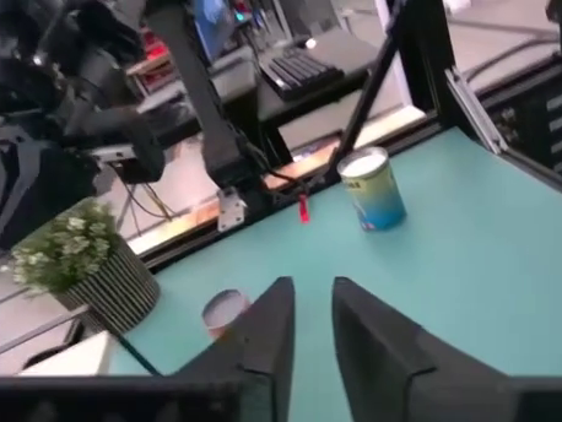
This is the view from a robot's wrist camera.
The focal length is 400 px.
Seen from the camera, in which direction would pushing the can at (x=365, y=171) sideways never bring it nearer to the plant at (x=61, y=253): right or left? right
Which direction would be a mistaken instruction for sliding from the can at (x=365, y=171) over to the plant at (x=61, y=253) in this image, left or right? right
